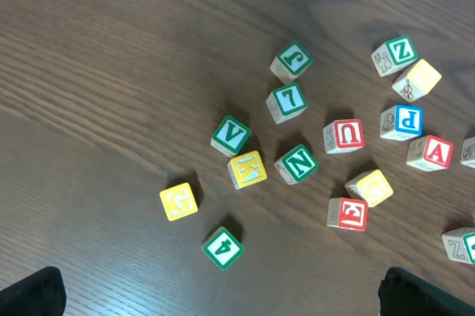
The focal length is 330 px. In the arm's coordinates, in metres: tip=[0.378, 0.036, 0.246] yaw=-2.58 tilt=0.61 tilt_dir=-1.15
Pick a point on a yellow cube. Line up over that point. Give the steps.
Yellow cube: at (178, 199)
Spot straight below the gripper: (194, 238)
Gap right in the picture ≈ -0.018 m
Gap up in the picture ≈ 0.039 m
Picture right, in the arm's axes = (cos(yaw), sin(yaw)) = (cos(-2.58), sin(-2.58)) = (-0.846, -0.533)
Picture up, in the arm's axes = (-sin(yaw), cos(yaw)) = (0.533, -0.846)
Move = gap right * picture right + gap up * picture up = -0.018 * (-0.846, -0.533) + 0.039 * (0.533, -0.846) = (0.036, -0.023) m
Goal = tip + move = (0.378, 0.036) + (0.036, -0.023) = (0.414, 0.013) m
Distance to move = sqrt(0.036^2 + (-0.023)^2) = 0.043 m
Lined up already (within 0.02 m)? 0.043 >= 0.02, so no
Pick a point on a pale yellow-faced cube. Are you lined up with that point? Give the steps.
Pale yellow-faced cube: at (369, 187)
Spot straight below the gripper: (194, 238)
Gap right in the picture ≈ 0.176 m
Gap up in the picture ≈ 0.054 m
Picture right, in the arm's axes = (cos(yaw), sin(yaw)) = (cos(-2.58), sin(-2.58)) = (-0.846, -0.533)
Picture up, in the arm's axes = (-sin(yaw), cos(yaw)) = (0.533, -0.846)
Move = gap right * picture right + gap up * picture up = 0.176 * (-0.846, -0.533) + 0.054 * (0.533, -0.846) = (-0.120, -0.139) m
Goal = tip + move = (0.378, 0.036) + (-0.120, -0.139) = (0.258, -0.103) m
Distance to move = sqrt((-0.120)^2 + (-0.139)^2) = 0.184 m
Lined up (within 0.02 m)? 0.184 >= 0.02, so no
